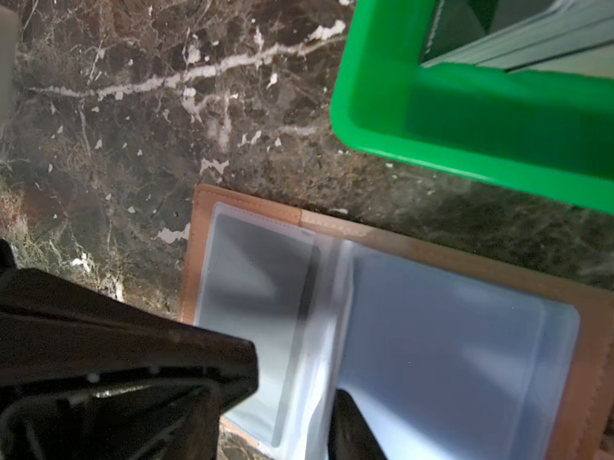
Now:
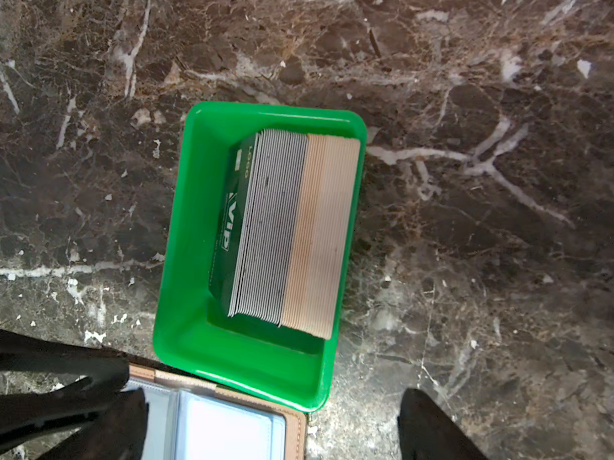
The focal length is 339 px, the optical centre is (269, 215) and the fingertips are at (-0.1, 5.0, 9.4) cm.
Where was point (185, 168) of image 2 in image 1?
out of view
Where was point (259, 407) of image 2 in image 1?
[521, 287]
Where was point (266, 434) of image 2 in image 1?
[534, 334]
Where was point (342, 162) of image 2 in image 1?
out of view
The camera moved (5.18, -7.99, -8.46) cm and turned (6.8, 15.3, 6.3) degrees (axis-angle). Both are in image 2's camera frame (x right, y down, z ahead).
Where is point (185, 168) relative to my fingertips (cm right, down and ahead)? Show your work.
Match in image 1: out of view, so can't triangulate
Estimated depth ≈ 18.2 cm
Right of the camera = (x − centre x) × depth ÷ focal length = (185 − 269) × 18.2 ÷ 339 = -4.5 cm
Down from the camera = (y − centre y) × depth ÷ focal length = (168 − 215) × 18.2 ÷ 339 = -2.5 cm
Offset = (right, down, depth) − fingertips = (-4.5, -2.5, 18.2) − (-0.1, 5.0, 9.4) = (-4.4, -7.5, 8.8) cm
Would the fingertips close on that exact spot? no
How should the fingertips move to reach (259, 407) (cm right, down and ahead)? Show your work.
Match in image 1: (521, 287)
Lens distortion: small
With the camera's turn undone = (521, 287) rotated by (-6.8, -15.3, -6.3) degrees = (413, 296)
Shift in x = 413 − 259 = 154 px
Pixels from centre = 413 − 269 = 144 px
Depth = (focal length × move right − pixels from centre × move ahead) ÷ shift = (339 × 5.18 − 144 × (-8.46)) ÷ 154 = (1756.02 − (-1218.24)) ÷ 154 = 2974.26 ÷ 154 = 19.3 cm
Right of the camera ≈ -0.6 cm
Down from the camera ≈ 10.2 cm
Offset = (right, down, depth) − fingertips = (-0.6, 10.2, 19.3) − (-0.1, 5.0, 9.4) = (-0.5, 5.2, 9.9) cm
Would the fingertips close on that exact spot? no
